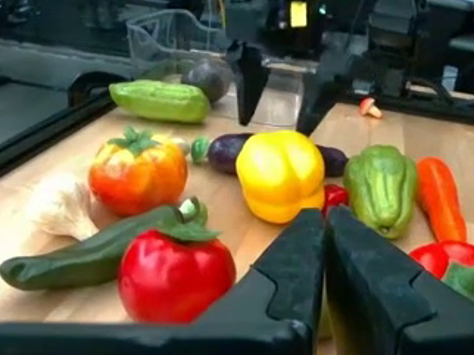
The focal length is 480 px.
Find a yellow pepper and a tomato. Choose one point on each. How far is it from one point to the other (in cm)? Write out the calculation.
Yellow pepper: pixel (280, 162), depth ≈ 40.7 cm
Tomato: pixel (139, 162), depth ≈ 39.1 cm
Offset across the image ≈ 11.6 cm
Depth offset = 40.7 - 39.1 = 1.6 cm
Total distance = √(offset across the image² + depth offset²) = √(11.6² + 1.6²) = 11.7 cm
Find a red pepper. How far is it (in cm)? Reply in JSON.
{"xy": [473, 270], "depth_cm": 26.8}
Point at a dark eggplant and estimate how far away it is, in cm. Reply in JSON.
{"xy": [217, 152], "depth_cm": 49.2}
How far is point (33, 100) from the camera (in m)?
2.91
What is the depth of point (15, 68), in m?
3.38
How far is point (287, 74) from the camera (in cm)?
60.9
